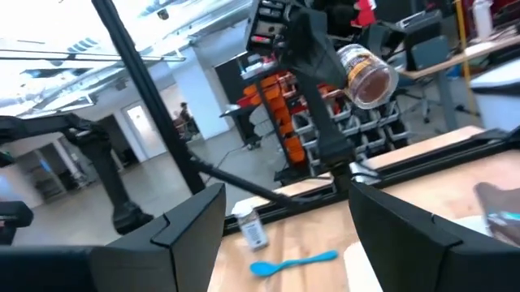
Set the gripper width for the small jar @ column 372, row 76: how wide is it, in cm?
about 4.8 cm
Tell me the distance between the spoon @ column 264, row 268 and the small jar @ column 372, row 76. Measure in cm.
about 44.0 cm
Tell me the distance from the viewpoint to the small jar @ column 372, row 76. Measure in cm.
about 21.1 cm
